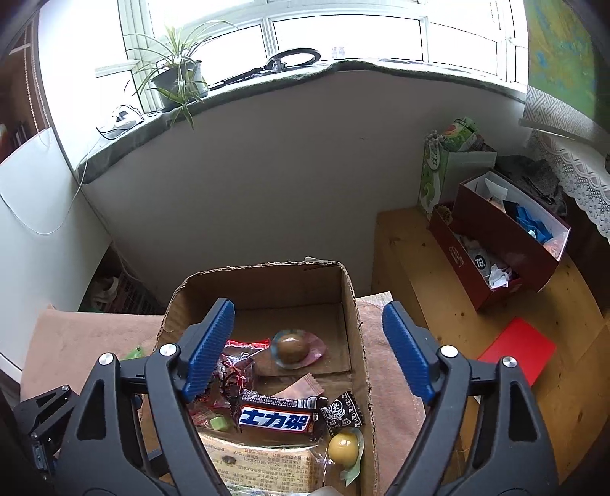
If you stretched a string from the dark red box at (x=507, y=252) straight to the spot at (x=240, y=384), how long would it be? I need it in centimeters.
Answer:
56.1 centimeters
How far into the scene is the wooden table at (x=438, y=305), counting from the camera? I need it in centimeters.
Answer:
46.3 centimeters
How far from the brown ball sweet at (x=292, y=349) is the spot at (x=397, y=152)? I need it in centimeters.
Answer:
58.1 centimeters
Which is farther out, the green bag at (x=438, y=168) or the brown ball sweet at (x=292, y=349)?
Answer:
the green bag
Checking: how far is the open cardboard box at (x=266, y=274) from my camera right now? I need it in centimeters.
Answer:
21.4 centimeters
